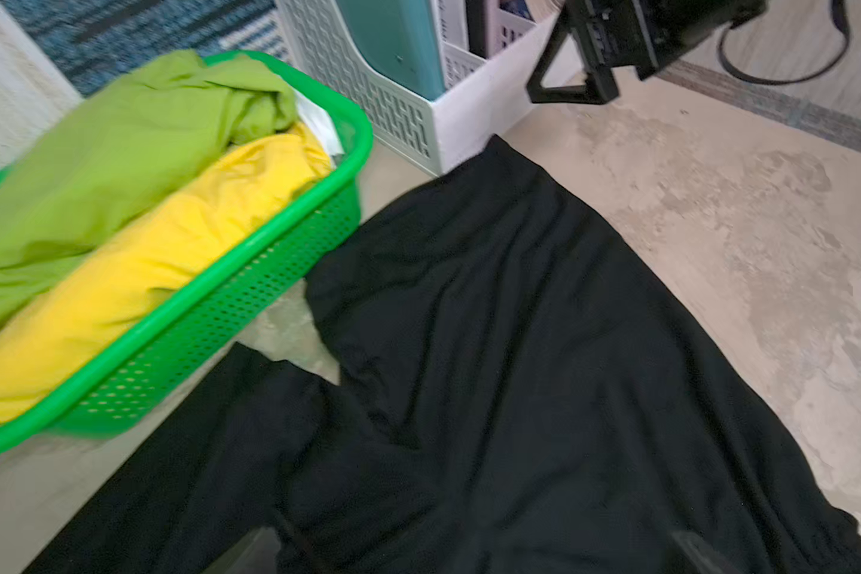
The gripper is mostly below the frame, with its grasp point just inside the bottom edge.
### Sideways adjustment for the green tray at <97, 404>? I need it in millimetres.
Left 274 millimetres.

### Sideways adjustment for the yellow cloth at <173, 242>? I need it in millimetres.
Left 222 millimetres.

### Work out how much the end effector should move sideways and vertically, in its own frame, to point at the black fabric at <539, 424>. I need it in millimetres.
Right 44 millimetres; down 117 millimetres.

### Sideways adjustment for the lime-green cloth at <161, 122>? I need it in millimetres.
Left 249 millimetres.

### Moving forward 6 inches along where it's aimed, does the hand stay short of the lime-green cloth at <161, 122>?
Yes.

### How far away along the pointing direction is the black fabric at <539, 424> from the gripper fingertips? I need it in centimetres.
18.4 centimetres.

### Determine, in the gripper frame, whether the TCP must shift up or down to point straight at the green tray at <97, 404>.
Down.

